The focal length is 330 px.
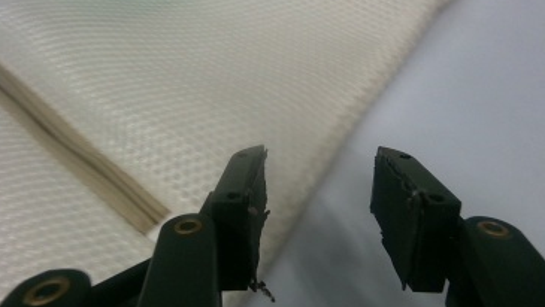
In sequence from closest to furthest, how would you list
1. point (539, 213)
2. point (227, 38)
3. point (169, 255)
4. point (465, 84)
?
point (169, 255) → point (539, 213) → point (465, 84) → point (227, 38)

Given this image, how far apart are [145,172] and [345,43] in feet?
0.389

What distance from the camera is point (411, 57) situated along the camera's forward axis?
16.7 cm

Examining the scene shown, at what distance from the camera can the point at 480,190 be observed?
0.128m

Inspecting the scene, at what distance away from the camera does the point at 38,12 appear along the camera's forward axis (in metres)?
0.196

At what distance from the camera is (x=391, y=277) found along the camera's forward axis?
11.6 centimetres

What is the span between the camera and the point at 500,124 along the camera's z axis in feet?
0.472

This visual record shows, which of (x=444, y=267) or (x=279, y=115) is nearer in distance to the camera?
(x=444, y=267)

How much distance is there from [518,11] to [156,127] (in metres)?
0.208

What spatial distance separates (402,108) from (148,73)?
12.8 centimetres

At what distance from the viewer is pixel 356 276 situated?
0.117 m

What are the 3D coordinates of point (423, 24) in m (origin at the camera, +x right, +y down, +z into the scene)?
(0.084, -0.072, 0.176)

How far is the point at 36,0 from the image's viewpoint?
0.201 metres

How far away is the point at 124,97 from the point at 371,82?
12.0 centimetres

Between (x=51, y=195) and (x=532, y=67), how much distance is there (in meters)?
0.236

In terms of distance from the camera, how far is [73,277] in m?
0.059

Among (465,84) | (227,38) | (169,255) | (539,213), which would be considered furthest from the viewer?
(227,38)

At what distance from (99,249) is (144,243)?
0.017 metres

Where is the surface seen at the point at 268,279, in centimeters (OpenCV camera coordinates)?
(-0.2, 4.7, 12.0)

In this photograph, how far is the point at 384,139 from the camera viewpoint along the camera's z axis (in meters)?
0.145

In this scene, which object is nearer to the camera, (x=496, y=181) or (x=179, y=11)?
(x=496, y=181)

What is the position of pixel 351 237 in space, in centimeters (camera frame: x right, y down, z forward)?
(3.1, 3.3, 12.4)

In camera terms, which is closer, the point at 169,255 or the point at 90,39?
the point at 169,255
